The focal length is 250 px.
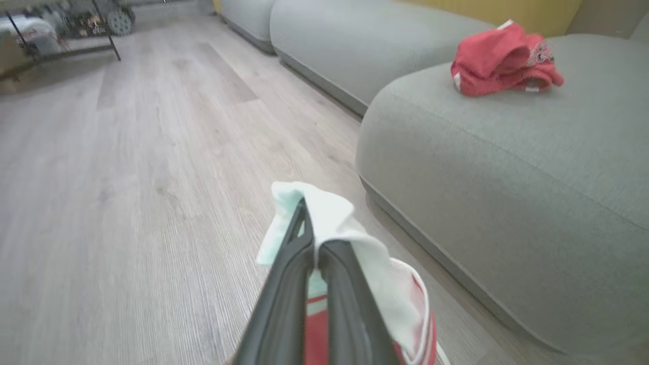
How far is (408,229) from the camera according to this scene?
56.6 cm

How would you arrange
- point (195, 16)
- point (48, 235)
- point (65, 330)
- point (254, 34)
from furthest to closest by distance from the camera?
1. point (195, 16)
2. point (254, 34)
3. point (48, 235)
4. point (65, 330)

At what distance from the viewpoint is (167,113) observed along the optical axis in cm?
115.0

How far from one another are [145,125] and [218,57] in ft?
3.094

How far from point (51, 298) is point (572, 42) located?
62.54 inches

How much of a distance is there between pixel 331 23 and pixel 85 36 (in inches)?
110.02

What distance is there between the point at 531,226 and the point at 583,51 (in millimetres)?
690

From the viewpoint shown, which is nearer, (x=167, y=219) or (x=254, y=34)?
(x=167, y=219)

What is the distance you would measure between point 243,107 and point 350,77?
0.537m

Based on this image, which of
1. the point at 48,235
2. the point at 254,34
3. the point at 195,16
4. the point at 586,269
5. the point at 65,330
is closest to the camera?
the point at 586,269

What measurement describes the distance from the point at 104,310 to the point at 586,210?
2.824 ft

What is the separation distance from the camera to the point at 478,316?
504mm

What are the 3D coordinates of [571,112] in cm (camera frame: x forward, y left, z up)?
(38.0, -40.3, 10.0)

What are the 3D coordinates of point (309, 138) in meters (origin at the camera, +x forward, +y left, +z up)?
(0.991, 0.051, 0.145)

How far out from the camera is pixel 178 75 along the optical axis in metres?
1.503

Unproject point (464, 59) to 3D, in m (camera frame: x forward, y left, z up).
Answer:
(0.403, -0.235, 0.191)

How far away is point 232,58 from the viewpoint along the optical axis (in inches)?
68.36

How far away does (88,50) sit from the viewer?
5.463ft

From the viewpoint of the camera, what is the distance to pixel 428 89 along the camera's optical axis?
1.607 feet

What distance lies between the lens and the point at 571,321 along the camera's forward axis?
32.2 centimetres

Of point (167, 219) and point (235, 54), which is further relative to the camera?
point (235, 54)

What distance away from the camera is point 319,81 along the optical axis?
1.231 m

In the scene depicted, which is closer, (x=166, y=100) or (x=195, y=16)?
(x=166, y=100)
